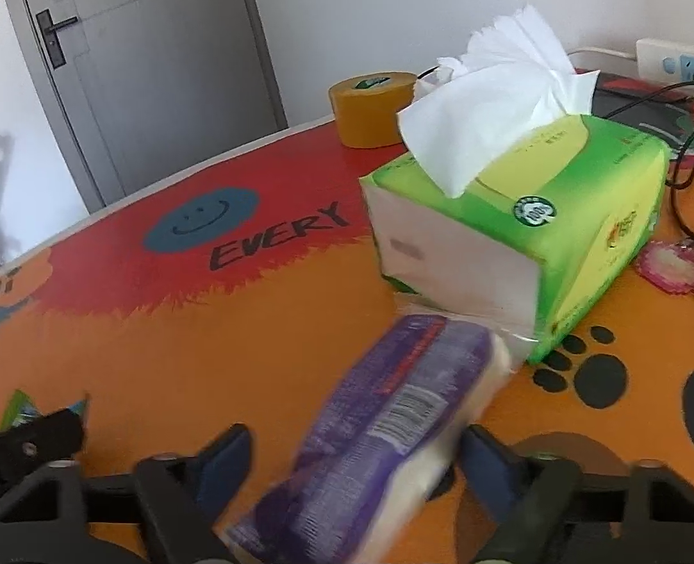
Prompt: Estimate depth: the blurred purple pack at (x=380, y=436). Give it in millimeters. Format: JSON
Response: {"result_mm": 120}

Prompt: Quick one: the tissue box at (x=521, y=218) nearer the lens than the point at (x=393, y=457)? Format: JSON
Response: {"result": false}

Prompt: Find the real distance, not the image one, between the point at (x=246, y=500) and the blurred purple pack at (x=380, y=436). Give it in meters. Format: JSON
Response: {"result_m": 0.074}

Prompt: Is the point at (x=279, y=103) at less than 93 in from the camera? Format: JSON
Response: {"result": true}

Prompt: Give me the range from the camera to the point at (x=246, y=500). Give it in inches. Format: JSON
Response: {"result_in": 6.3}

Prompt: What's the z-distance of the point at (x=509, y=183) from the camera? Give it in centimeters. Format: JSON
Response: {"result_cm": 17.3}

